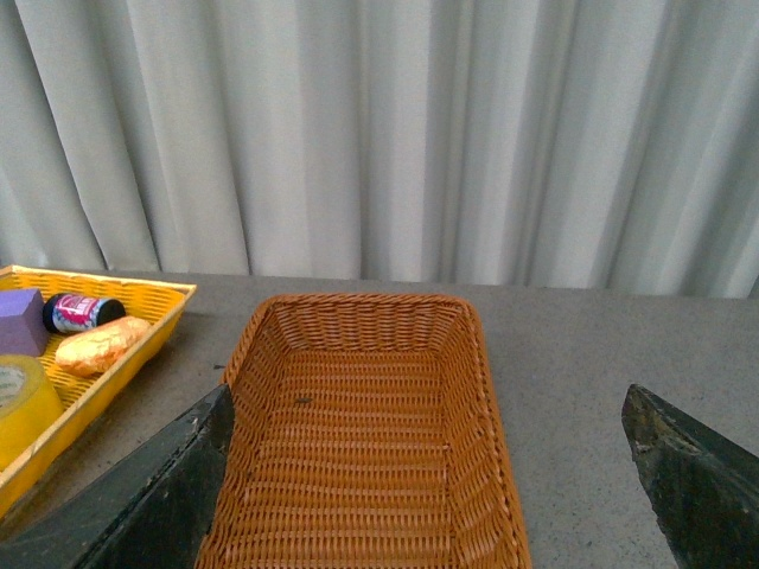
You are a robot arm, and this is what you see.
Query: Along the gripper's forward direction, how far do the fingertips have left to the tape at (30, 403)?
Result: Approximately 21.1 cm
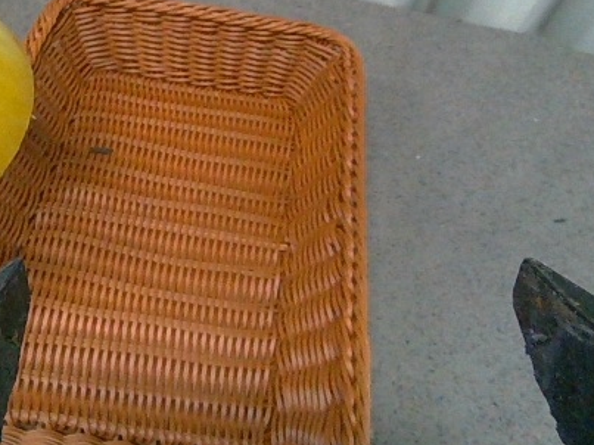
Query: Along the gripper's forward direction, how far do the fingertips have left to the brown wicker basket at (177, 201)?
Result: Approximately 25.4 cm
